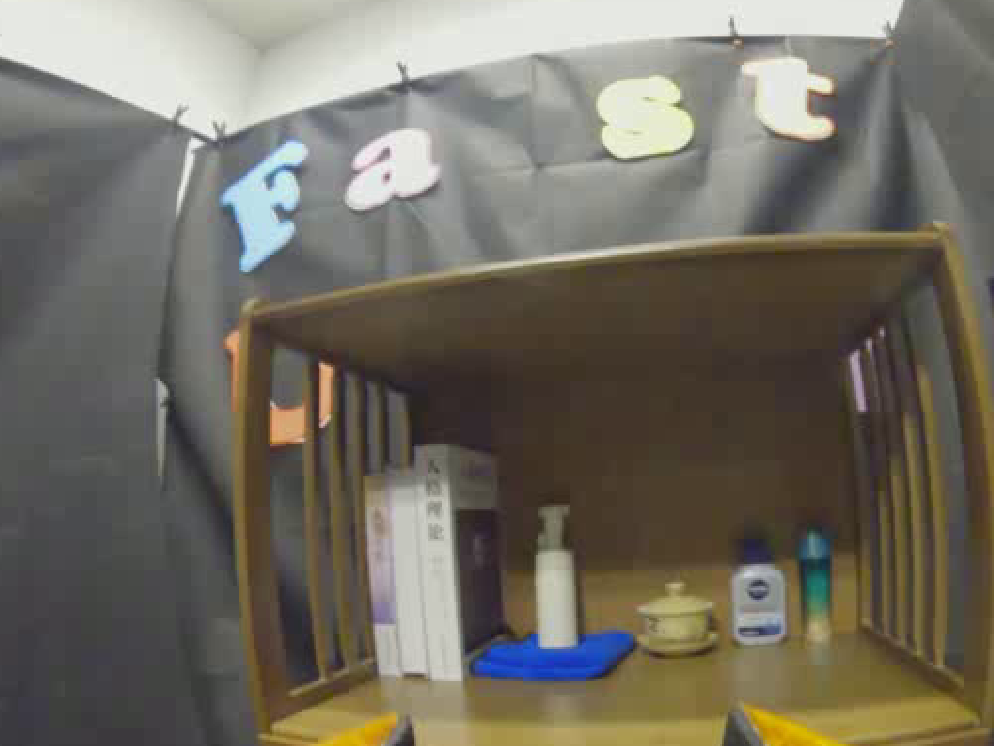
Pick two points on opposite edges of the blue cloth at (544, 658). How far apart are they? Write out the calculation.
Actual size ≈ 15.6 cm
Edge pixels: (473, 662), (627, 654)
Size in pixels = √((627 - 473)² + (662 - 654)²) = 154 px
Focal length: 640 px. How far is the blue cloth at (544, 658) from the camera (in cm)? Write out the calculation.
Distance = focal length · actual size / size in pixels = 640 · 15.6 / 154 = 64.8 cm
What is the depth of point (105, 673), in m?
0.90
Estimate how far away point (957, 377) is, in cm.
39.1
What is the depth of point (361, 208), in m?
1.17
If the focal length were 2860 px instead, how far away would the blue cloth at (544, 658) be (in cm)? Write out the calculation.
Distance = focal length · actual size / size in pixels = 2860 · 15.6 / 154 = 289.7 cm
